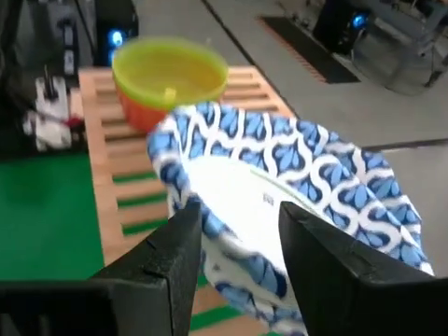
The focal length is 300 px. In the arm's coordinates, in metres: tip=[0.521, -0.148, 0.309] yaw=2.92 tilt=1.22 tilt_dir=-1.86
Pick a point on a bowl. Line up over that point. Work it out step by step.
Bowl: pixel (169, 71)
Where the gripper would land: (235, 245)
Offset right in the image ≈ -0.053 m
Offset up in the image ≈ 0.258 m
Image right, in the arm's axes = (cos(yaw), sin(yaw)) = (cos(2.92), sin(2.92)) = (-0.976, 0.220)
Image up, in the arm's axes = (-sin(yaw), cos(yaw)) = (-0.220, -0.976)
Move = offset right * image right + offset up * image up = -0.053 * (-0.976, 0.220) + 0.258 * (-0.220, -0.976) = (-0.005, -0.263) m
Goal = tip + move = (0.521, -0.148) + (-0.005, -0.263) = (0.516, -0.411) m
Length of the move = sqrt((-0.005)^2 + (-0.263)^2) = 0.263 m
Lined up before moving (within 0.02 m)? 0.263 >= 0.02, so no
